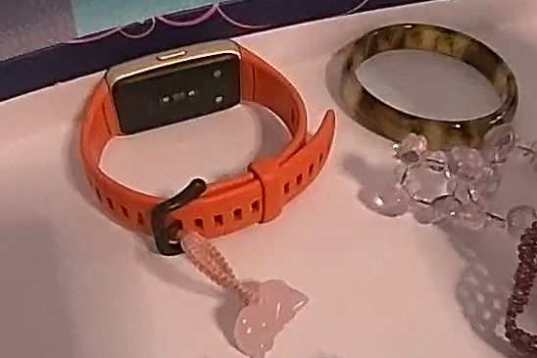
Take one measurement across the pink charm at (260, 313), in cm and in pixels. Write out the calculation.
Actual size ≈ 2.0 cm
Edge pixels: (237, 345), (284, 283)
Size in pixels = √((284 − 237)² + (345 − 283)²) = 78 px
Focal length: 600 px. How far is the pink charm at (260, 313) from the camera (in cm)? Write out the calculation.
Depth = focal length × actual size / size in pixels = 600 × 2.0 / 78 = 15.4 cm
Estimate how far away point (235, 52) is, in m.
0.18
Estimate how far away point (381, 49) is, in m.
0.22
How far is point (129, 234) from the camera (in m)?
0.16
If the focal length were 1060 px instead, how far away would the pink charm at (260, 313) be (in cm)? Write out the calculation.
Depth = focal length × actual size / size in pixels = 1060 × 2.0 / 78 = 27.2 cm
